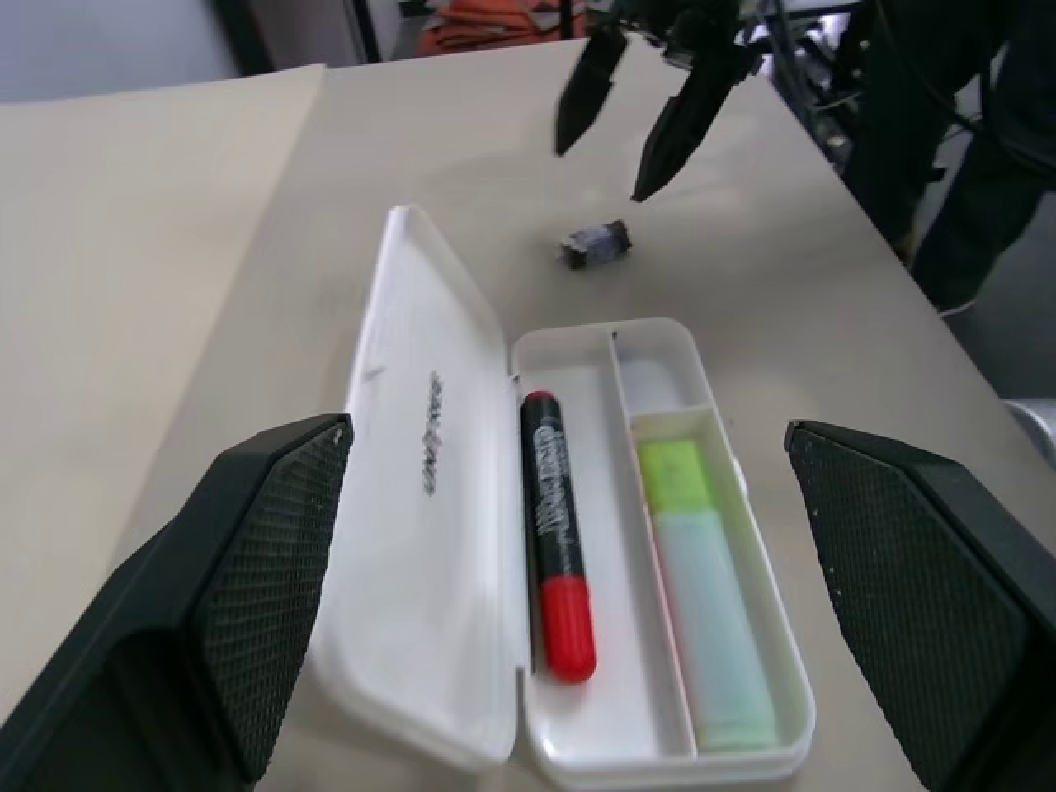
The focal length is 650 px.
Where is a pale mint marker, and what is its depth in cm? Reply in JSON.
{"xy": [731, 705], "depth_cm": 19.6}
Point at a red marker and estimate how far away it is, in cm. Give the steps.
Position in the image: (548, 485)
Opposite edges: (533, 540), (577, 534)
Size in pixels = √((577 - 533)² + (540 - 534)²) = 44 px
Physical size ≈ 1.6 cm
Distance = focal length × physical size / size in pixels = 650 × 1.6 / 44 = 23.6 cm
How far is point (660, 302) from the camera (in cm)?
33.3
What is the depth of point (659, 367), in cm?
30.2
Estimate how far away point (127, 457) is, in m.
0.299
